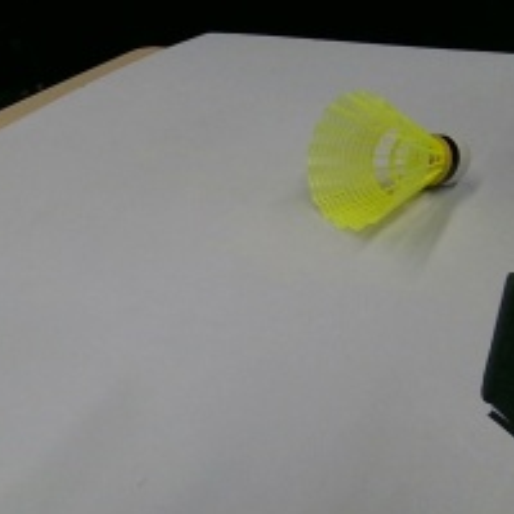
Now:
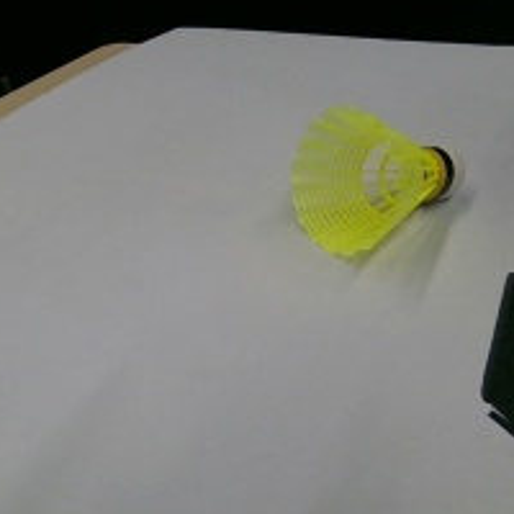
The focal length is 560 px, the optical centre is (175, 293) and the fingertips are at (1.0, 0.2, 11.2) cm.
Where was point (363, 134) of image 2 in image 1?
[375, 120]
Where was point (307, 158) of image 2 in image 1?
[321, 141]
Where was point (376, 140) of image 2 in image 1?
[387, 125]
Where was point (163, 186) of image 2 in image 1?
[185, 170]
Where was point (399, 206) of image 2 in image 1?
[406, 188]
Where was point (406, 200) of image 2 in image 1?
[413, 182]
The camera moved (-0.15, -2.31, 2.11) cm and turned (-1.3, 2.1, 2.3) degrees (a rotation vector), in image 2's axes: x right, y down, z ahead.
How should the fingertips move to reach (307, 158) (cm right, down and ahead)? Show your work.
Same point in image 1: (321, 141)
Lens distortion: small
Without the rotation = (321, 141) rotated by (1.3, -2.1, -2.3) degrees = (294, 123)
Disparity in y = 123 - 158 = -35 px
Pixels from centre = 123 - 293 = -170 px
Depth = (focal length * move down - pixels from centre * move ahead) / disparity = (560 * (-2.31) - (-170) * 2.11) / (-35) = (-1293.6 - (-358.7)) / (-35) = -934.9 / (-35) = 26.7 cm
Right of the camera = (x - centre x) * depth / focal length = (307 - 175) * 26.7 / 560 = 6.3 cm
Down from the camera = (y - centre y) * depth / focal length = (158 - 293) * 26.7 / 560 = -6.4 cm
Offset = (right, down, depth) - fingertips = (6.3, -6.4, 26.7) - (1.0, 0.2, 11.2) = (5.3, -6.6, 15.5) cm
Would closing now pinch that exact spot? no
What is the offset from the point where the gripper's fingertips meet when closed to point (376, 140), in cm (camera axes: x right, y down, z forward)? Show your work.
Same point in image 1: (387, 125)
Lens distortion: small
Without the rotation = (387, 125) rotated by (1.3, -2.1, -2.3) degrees = (358, 105)
Disparity in y = 105 - 140 = -35 px
Pixels from centre = 105 - 293 = -188 px
Depth = (focal length * move down - pixels from centre * move ahead) / disparity = (560 * (-2.31) - (-188) * 2.11) / (-35) = (-1293.6 - (-396.68)) / (-35) = -896.92 / (-35) = 25.6 cm
Right of the camera = (x - centre x) * depth / focal length = (376 - 175) * 25.6 / 560 = 9.2 cm
Down from the camera = (y - centre y) * depth / focal length = (140 - 293) * 25.6 / 560 = -7.0 cm
Offset = (right, down, depth) - fingertips = (9.2, -7.0, 25.6) - (1.0, 0.2, 11.2) = (8.2, -7.2, 14.4) cm
Would closing now pinch that exact spot? no
